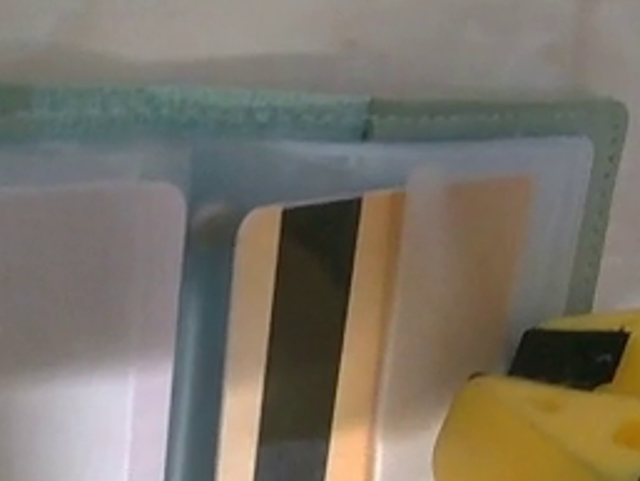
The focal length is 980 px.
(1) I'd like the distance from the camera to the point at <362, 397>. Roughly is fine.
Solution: Roughly 13 cm
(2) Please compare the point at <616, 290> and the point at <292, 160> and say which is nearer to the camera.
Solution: The point at <292, 160>
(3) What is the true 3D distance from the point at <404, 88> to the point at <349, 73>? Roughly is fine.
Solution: Roughly 1 cm
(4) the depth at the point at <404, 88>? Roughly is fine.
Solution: Roughly 13 cm
